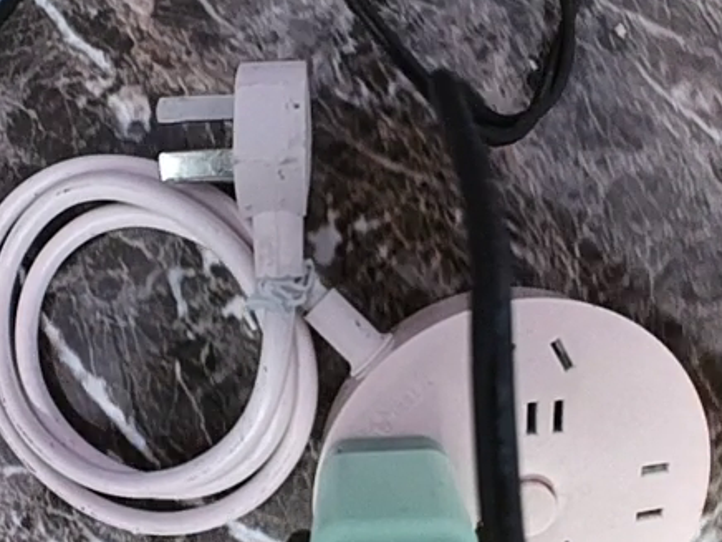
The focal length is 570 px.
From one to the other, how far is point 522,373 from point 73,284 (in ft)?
0.409

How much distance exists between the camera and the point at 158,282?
151 millimetres

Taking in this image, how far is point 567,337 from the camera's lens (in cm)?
12.1

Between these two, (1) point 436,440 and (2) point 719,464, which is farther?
(2) point 719,464

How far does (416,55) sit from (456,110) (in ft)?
0.064

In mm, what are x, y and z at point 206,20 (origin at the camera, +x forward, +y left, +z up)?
(147, 44, 70)

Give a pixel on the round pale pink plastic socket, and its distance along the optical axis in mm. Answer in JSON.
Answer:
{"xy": [563, 458], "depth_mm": 121}

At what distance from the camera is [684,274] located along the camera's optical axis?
0.148 metres

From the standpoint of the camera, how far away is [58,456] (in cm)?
14.5

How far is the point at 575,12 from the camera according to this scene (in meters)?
0.144

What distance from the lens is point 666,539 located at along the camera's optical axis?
0.121 metres

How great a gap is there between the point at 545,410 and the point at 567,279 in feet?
0.141

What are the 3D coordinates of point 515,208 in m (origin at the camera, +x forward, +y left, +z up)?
(0.148, -0.041, 0.017)

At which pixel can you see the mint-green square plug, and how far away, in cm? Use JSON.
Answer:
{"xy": [394, 534], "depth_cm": 7.7}

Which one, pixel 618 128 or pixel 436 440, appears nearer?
pixel 436 440

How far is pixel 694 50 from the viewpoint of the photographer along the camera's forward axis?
0.472 feet

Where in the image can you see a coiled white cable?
(116, 350)

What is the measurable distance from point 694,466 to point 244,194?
127mm

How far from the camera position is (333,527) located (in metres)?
0.078
